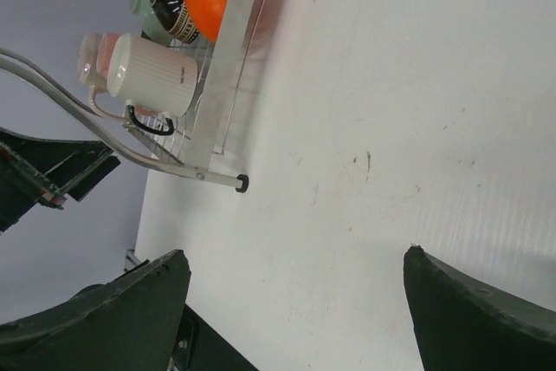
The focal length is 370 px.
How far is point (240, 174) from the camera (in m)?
0.47
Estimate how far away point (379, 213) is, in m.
0.30
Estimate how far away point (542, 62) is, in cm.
22.1
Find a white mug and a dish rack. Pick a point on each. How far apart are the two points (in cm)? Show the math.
White mug: at (153, 73), depth ~ 47.2 cm
Dish rack: at (199, 147), depth ~ 43.6 cm
Offset across the image ~ 12.2 cm
Depth offset = 47.2 - 43.6 = 3.6 cm
Straight-line distance = sqrt(offset across the image**2 + depth offset**2) = sqrt(12.2**2 + 3.6**2) = 12.7 cm
